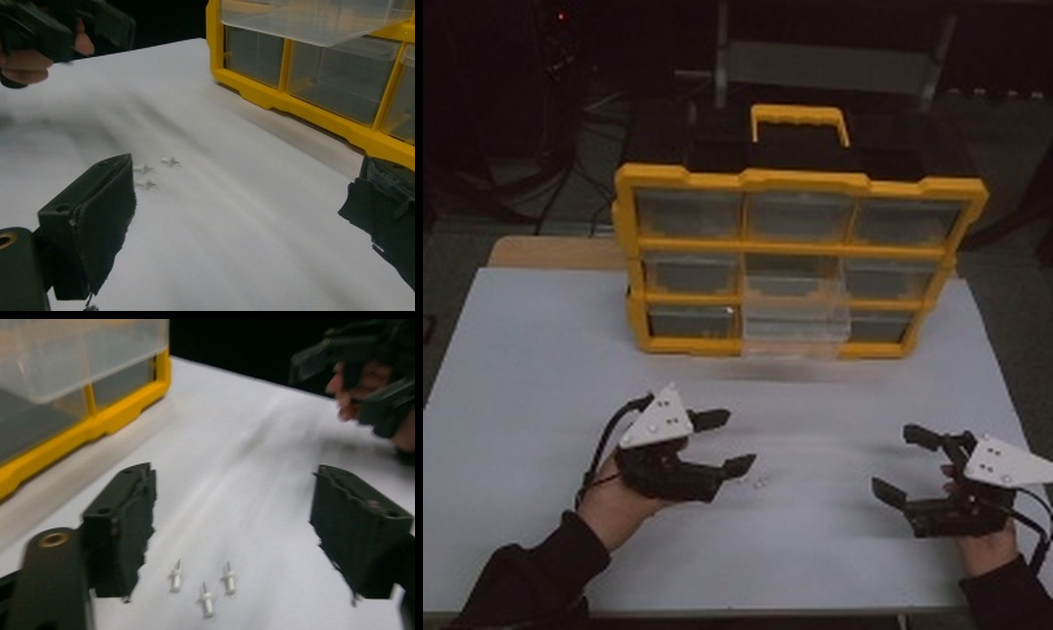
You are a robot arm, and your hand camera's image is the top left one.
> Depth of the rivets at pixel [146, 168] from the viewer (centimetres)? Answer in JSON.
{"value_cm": 27}
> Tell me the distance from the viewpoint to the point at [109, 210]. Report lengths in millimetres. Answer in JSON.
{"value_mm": 82}
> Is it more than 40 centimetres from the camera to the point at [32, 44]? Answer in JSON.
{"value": false}
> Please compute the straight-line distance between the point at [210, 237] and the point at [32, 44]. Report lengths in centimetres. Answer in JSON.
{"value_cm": 18}
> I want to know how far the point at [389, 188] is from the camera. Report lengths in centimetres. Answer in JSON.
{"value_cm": 8}
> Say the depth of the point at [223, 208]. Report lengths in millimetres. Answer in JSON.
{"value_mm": 225}
